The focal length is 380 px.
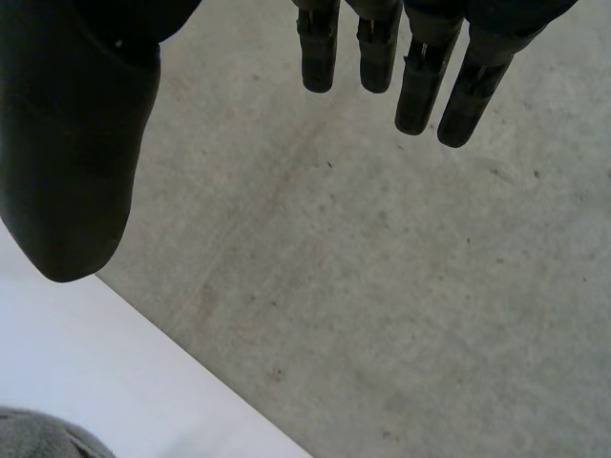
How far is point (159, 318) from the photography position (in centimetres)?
70.1

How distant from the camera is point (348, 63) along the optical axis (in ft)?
2.211

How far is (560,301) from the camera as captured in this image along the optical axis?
583 mm

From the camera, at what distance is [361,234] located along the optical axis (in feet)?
2.124

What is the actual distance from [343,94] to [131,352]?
55.8 centimetres

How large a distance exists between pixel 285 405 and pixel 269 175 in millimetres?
407

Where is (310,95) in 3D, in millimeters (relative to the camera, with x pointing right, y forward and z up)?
(16, 682, 236)

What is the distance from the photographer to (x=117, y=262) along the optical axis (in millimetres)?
726

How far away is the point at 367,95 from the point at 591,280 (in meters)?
0.466

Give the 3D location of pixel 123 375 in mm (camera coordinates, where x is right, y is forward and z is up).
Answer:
(-254, 531, -213)

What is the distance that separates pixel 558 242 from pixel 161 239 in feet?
2.244

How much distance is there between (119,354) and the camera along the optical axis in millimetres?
565

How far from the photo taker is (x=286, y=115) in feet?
2.256

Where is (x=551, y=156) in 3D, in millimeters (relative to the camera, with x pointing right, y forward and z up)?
(402, 602, 113)

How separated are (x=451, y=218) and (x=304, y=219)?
0.813 feet

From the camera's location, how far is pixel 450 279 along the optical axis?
61.5 centimetres

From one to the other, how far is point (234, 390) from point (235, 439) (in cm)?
10.8

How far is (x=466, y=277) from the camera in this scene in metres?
0.611
